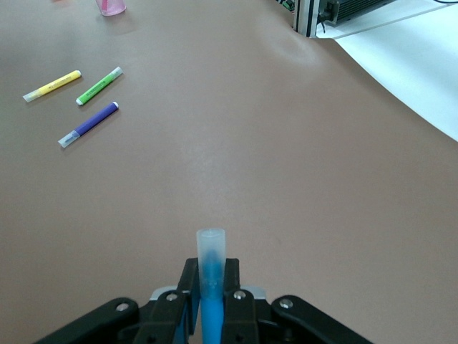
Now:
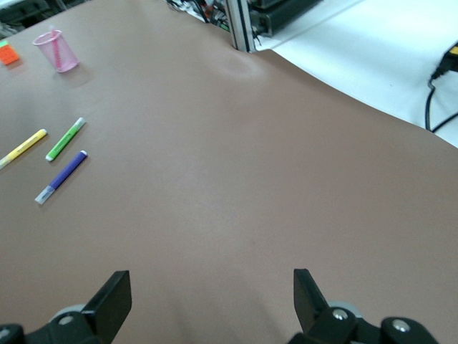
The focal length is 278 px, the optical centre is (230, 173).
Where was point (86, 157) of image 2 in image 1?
[117, 110]
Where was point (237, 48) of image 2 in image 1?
[296, 30]
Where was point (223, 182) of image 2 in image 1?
[257, 169]
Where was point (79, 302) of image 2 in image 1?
[85, 258]
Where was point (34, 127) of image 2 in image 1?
[69, 67]
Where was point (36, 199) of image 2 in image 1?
[59, 141]
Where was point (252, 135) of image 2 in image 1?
[296, 127]
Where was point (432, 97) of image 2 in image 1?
out of view
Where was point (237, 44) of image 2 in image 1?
[298, 25]
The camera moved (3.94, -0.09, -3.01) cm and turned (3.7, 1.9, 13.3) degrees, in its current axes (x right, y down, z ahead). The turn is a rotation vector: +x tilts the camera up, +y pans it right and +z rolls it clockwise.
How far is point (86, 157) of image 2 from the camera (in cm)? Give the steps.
Match in image 1: (117, 110)
Lens distortion: small
Corrected for the turn = (117, 110) rotated by (-3.7, -1.9, -13.3) degrees = (98, 156)
Disparity in x = 98 - 86 = 12 px
Pixels from centre = 98 - 230 = -132 px
Depth = (focal length · move right - pixels from centre · move ahead) / disparity = (278 · 3.94 - (-132) · (-3.01)) / 12 = (1095.32 - 397.32) / 12 = 698 / 12 = 58.2 cm
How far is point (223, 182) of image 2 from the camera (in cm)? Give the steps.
Match in image 1: (257, 169)
Lens distortion: small
Corrected for the turn = (257, 169) rotated by (-3.7, -1.9, -13.3) degrees = (248, 182)
Disparity in x = 248 - 223 = 25 px
Pixels from centre = 248 - 230 = 18 px
Depth = (focal length · move right - pixels from centre · move ahead) / disparity = (278 · 3.94 - 18 · (-3.01)) / 25 = (1095.32 - (-54.18)) / 25 = 1149.5 / 25 = 46.0 cm
